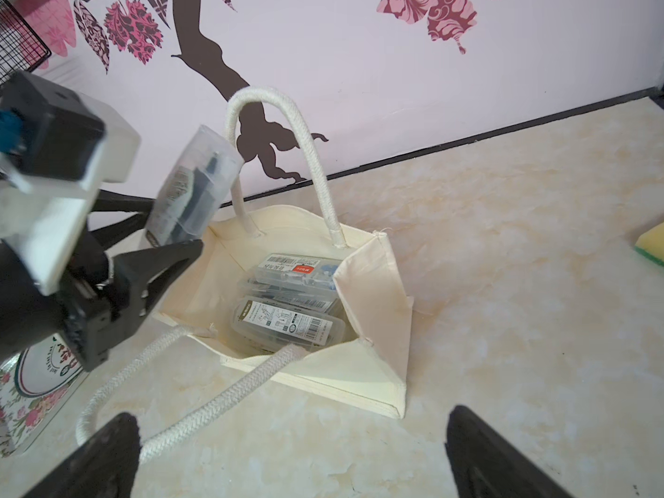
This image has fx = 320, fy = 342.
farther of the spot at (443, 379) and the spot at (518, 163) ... The spot at (518, 163)
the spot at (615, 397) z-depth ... 11.6 inches
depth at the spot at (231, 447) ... 13.4 inches
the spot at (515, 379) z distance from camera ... 12.5 inches
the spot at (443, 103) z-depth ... 21.0 inches
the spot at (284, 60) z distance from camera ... 19.2 inches
